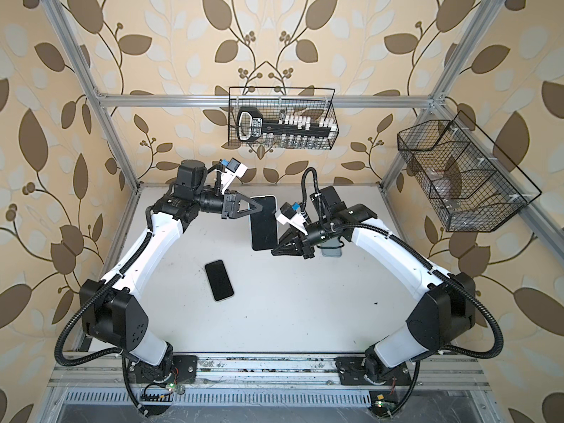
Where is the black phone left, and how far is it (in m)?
(220, 282), 0.920 m
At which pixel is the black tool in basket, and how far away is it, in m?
(251, 125), 0.847 m
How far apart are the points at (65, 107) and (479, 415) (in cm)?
144.8
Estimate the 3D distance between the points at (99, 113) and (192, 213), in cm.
66.2
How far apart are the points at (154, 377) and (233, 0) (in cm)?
104.2
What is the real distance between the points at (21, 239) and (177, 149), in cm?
63.1
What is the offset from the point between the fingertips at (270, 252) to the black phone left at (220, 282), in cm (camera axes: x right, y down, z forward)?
-15.8, 13.7, 20.2
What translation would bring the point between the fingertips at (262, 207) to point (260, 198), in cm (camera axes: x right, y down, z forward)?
-0.5, -2.4, 0.1
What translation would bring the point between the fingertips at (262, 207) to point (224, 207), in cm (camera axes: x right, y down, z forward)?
-9.3, -0.1, -4.8
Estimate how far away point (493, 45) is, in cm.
72.6
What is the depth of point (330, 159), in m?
1.16
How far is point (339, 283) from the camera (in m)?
0.92
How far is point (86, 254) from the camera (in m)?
0.91
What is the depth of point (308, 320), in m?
0.85
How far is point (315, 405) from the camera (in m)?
0.70
